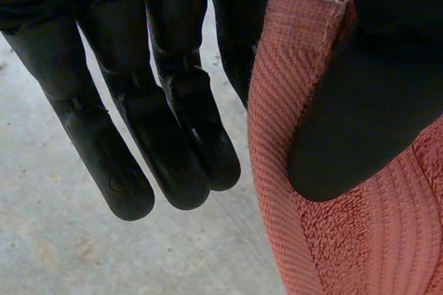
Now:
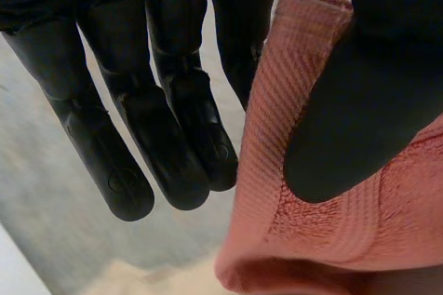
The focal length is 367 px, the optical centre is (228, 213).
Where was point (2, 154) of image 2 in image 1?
out of view
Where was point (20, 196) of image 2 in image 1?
out of view
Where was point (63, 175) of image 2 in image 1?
out of view
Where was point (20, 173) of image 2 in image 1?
out of view
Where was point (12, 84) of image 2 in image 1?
out of view
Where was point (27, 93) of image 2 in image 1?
out of view
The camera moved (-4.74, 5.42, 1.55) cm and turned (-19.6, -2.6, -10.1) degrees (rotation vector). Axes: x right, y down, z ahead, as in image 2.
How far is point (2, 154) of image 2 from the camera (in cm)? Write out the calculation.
Same point in image 1: out of view, so can't triangulate
Depth ≈ 59.0 cm
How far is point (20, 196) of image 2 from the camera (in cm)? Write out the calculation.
Same point in image 1: out of view, so can't triangulate
Depth ≈ 60.4 cm
